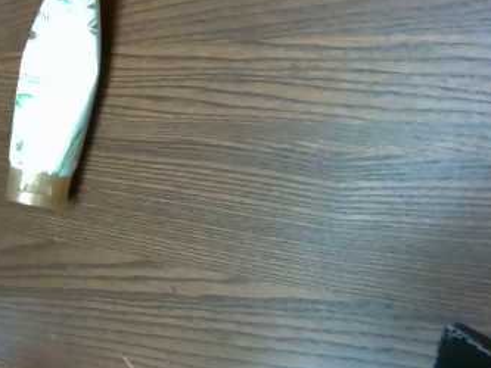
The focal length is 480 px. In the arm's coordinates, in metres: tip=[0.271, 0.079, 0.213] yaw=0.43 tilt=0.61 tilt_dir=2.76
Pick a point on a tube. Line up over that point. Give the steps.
Tube: pixel (59, 69)
Where the gripper would land: (358, 231)
Offset right in the image ≈ -0.211 m
Offset up in the image ≈ 0.112 m
Image right, in the arm's axes = (cos(yaw), sin(yaw)) = (cos(0.43), sin(0.43)) = (0.909, 0.417)
Image up, in the arm's axes = (-sin(yaw), cos(yaw)) = (-0.417, 0.909)
Move = offset right · image right + offset up · image up = -0.211 · (0.909, 0.417) + 0.112 · (-0.417, 0.909) = (-0.239, 0.014) m
New position = tip + move = (0.271, 0.079) + (-0.239, 0.014) = (0.032, 0.093) m
Distance to move = √((-0.239)² + 0.014²) = 0.239 m
Lined up already (within 0.02 m)? 0.239 ≥ 0.02, so no
